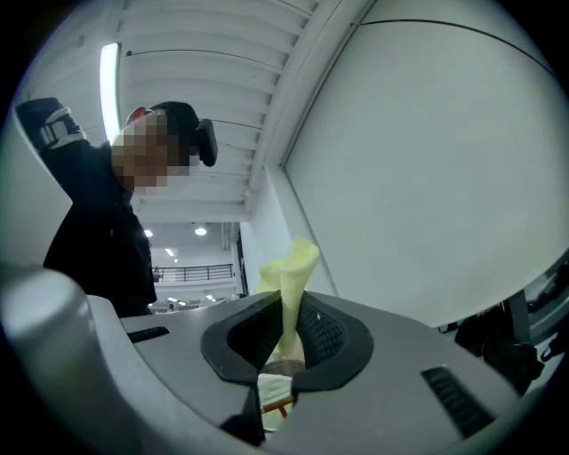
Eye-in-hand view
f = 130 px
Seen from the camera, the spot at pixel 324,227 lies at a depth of 38 in.
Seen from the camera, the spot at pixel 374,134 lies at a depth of 22 in.
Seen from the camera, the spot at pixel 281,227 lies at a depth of 44 in.
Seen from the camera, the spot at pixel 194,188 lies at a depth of 68 in.
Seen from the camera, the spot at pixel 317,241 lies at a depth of 41 in.
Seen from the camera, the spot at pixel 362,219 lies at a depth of 27 in.
